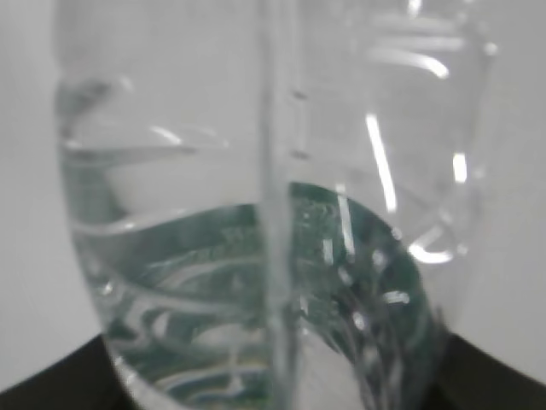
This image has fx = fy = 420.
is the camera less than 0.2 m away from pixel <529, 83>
no
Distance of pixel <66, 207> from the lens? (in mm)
Maybe 318 mm.
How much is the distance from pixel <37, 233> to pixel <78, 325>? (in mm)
Somewhere around 90 mm.
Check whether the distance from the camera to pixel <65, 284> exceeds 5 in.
yes
